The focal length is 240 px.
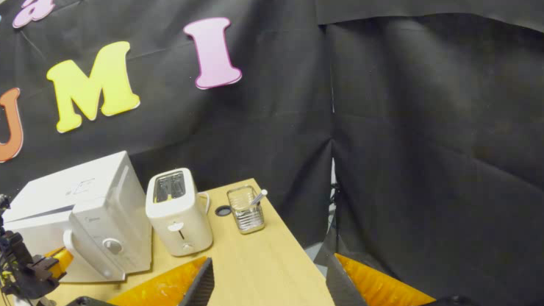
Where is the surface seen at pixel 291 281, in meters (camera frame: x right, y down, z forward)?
(0.043, 0.299, 0.416)

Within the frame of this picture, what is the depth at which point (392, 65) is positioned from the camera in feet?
2.024

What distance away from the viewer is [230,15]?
0.733m

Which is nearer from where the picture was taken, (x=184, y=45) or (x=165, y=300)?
(x=165, y=300)

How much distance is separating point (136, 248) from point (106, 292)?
186mm

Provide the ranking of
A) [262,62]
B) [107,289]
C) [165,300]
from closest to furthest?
[165,300] < [107,289] < [262,62]

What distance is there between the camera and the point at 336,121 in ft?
3.286

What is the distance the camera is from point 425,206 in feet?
2.104

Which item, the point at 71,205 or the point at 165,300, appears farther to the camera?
the point at 71,205

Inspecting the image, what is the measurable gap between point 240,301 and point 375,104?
30.75 inches

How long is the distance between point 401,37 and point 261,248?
775 mm

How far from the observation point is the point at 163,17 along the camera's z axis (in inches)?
26.07

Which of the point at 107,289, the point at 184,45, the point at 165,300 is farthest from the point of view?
the point at 184,45

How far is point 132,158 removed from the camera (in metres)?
0.774

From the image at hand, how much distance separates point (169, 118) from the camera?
2.585ft

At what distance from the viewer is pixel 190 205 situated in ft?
1.611

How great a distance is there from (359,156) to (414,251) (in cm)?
49.5

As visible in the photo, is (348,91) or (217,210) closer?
(217,210)

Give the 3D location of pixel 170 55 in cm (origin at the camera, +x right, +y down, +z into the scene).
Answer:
(-35.9, -40.7, 72.2)

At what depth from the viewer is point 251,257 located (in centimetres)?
49.9

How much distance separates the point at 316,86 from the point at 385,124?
0.354 metres

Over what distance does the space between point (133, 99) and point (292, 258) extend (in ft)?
2.553

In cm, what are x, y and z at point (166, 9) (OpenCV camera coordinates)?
(-38.0, -62.2, 65.2)
